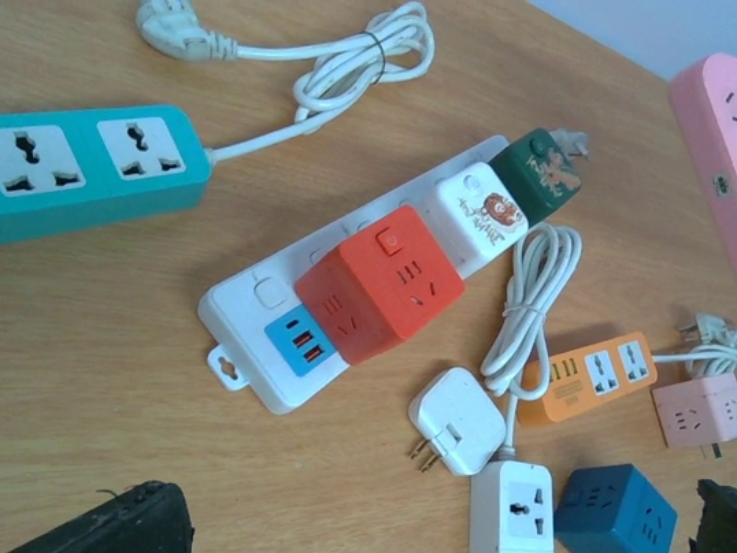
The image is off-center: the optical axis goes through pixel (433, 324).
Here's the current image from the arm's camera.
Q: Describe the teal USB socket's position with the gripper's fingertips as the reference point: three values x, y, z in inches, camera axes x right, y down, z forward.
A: -6.9, -4.4, 6.4
